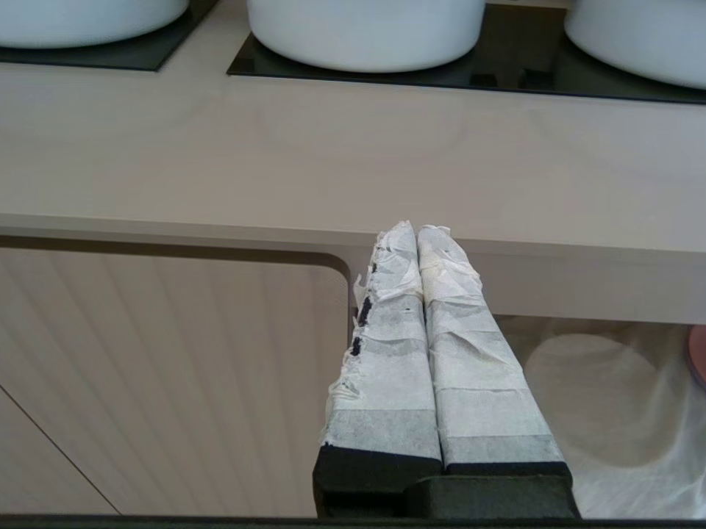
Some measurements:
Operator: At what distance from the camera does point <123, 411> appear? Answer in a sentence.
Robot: The distance between the camera and point <123, 411> comes out to 61.0 centimeters.
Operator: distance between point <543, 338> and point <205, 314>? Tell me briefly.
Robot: Point <543, 338> and point <205, 314> are 62.8 centimeters apart.
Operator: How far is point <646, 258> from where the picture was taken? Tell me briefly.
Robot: Along the camera's viewing axis, point <646, 258> is 38.6 centimeters out.
